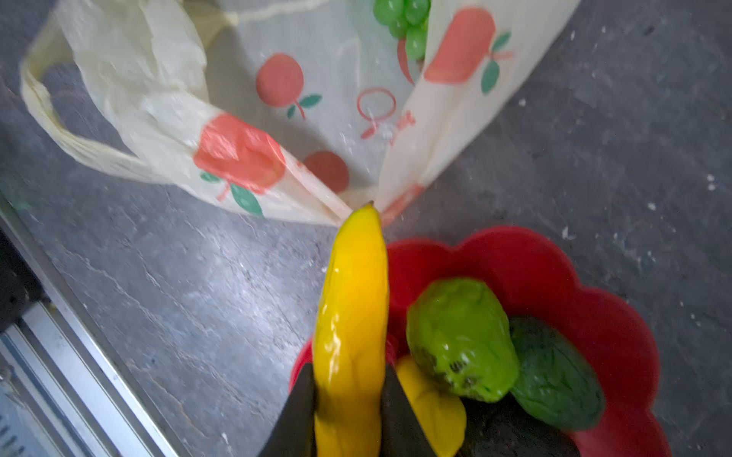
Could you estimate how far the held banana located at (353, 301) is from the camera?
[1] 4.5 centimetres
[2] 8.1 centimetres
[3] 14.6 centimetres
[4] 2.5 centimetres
2
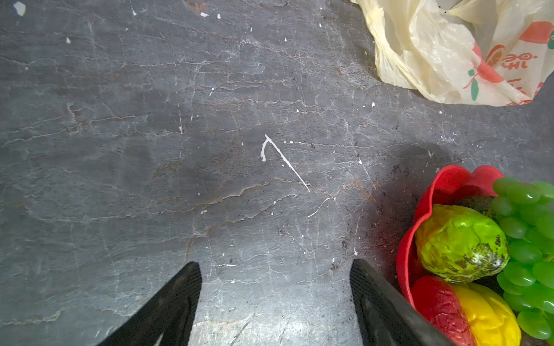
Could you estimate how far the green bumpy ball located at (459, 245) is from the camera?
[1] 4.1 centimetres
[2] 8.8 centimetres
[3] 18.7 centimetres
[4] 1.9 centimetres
3
